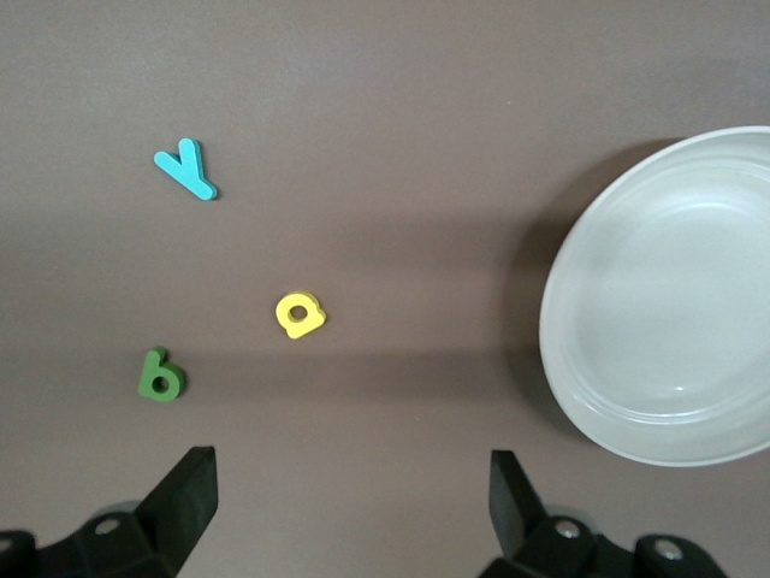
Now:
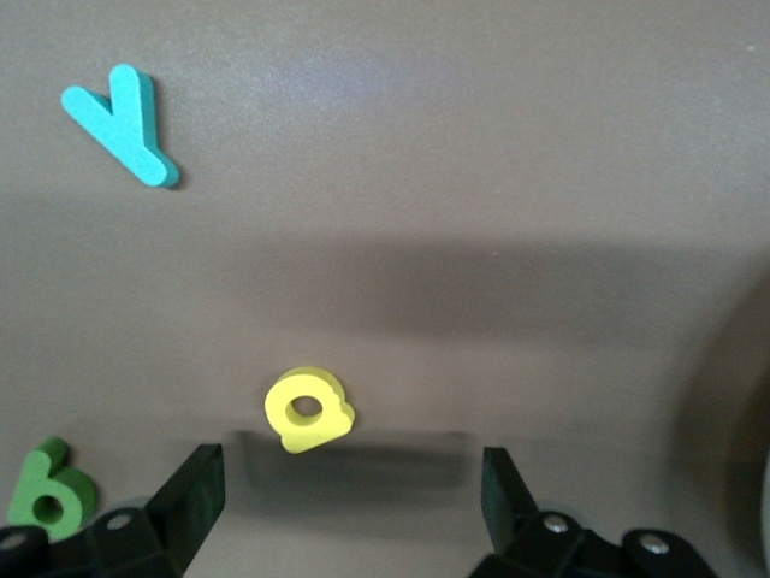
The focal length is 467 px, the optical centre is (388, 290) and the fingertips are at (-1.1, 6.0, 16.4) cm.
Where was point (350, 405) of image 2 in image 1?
[322, 309]
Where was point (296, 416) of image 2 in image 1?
[293, 317]
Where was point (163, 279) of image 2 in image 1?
[212, 250]
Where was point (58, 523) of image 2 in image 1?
[166, 392]
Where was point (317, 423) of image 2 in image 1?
[305, 320]
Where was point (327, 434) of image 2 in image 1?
[311, 326]
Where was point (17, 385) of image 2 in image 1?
[135, 317]
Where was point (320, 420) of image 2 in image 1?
[306, 319]
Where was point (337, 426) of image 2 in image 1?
[316, 322]
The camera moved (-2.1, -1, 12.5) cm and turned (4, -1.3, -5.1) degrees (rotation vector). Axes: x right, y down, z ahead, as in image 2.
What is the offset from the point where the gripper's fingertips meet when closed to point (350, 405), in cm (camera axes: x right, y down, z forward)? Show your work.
Same point in image 1: (322, 309)
Lens distortion: small
Corrected for the turn = (322, 309) rotated by (-4, 1.3, 5.1) degrees = (330, 336)
Disparity in y = 336 - 405 = -69 px
Pixels from centre = 336 - 290 = 46 px
Depth = (focal length · move down - pixels from centre · move ahead) / disparity = (467 · (-1) - 46 · 12.5) / (-69) = (-467 - 575) / (-69) = -1042 / (-69) = 15.1 cm
Right of the camera = (x - centre x) · depth / focal length = (350 - 388) · 15.1 / 467 = -1.2 cm
Down from the camera = (y - centre y) · depth / focal length = (405 - 290) · 15.1 / 467 = 3.7 cm
Offset = (right, down, depth) - fingertips = (-1.2, 3.7, 15.1) - (-1.1, 6.0, 16.4) = (-0.1, -2.3, -1.3) cm
Between the fingers? no
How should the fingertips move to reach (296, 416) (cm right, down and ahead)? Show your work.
Same point in image 1: (293, 317)
Lens distortion: small
Corrected for the turn = (293, 317) rotated by (-4, 1.3, 5.1) degrees = (300, 342)
Disparity in y = 342 - 416 = -74 px
Pixels from centre = 342 - 290 = 52 px
Depth = (focal length · move down - pixels from centre · move ahead) / disparity = (467 · (-1) - 52 · 12.5) / (-74) = (-467 - 650) / (-74) = -1117 / (-74) = 15.1 cm
Right of the camera = (x - centre x) · depth / focal length = (296 - 388) · 15.1 / 467 = -3.0 cm
Down from the camera = (y - centre y) · depth / focal length = (416 - 290) · 15.1 / 467 = 4.1 cm
Offset = (right, down, depth) - fingertips = (-3.0, 4.1, 15.1) - (-1.1, 6.0, 16.4) = (-1.9, -1.9, -1.3) cm
Between the fingers? no
